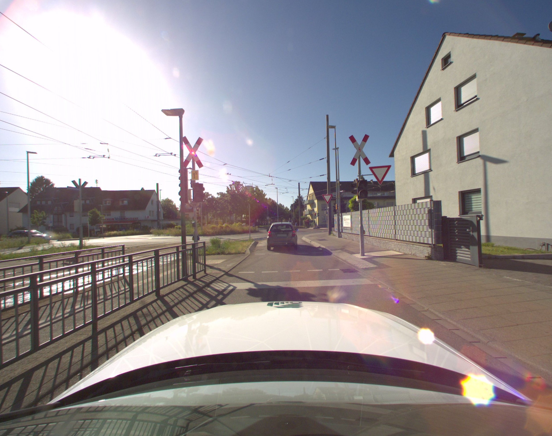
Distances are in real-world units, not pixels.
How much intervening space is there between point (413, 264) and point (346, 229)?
343 inches

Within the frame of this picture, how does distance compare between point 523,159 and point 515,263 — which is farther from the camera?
point 523,159

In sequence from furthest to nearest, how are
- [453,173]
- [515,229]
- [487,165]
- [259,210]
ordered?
[259,210] → [453,173] → [487,165] → [515,229]

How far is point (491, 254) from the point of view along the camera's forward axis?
23.4ft

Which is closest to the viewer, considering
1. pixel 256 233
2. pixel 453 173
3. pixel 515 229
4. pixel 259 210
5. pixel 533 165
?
pixel 533 165

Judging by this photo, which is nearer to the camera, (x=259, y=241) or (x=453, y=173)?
(x=453, y=173)

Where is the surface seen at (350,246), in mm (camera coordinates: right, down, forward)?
(3949, 1486, 11229)

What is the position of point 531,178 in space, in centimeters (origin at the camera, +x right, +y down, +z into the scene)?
(1023, -157, 835)

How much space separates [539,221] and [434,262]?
5788 millimetres

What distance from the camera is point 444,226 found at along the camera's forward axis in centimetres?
678

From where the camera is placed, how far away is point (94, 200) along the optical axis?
52.6 metres

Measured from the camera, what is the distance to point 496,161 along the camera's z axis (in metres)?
9.59

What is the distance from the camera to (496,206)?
960cm

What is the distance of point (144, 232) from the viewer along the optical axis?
41.4 m

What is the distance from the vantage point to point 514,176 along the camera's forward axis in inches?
350

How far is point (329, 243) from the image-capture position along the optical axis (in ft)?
42.8

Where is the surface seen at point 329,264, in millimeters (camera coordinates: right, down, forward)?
(1918, 1628, 7554)

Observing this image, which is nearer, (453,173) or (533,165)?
(533,165)

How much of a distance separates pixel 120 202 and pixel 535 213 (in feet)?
212

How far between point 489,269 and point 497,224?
6.43 metres

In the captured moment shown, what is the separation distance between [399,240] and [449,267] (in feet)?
10.3

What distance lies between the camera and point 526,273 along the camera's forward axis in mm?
4754

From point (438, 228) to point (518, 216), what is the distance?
17.6ft
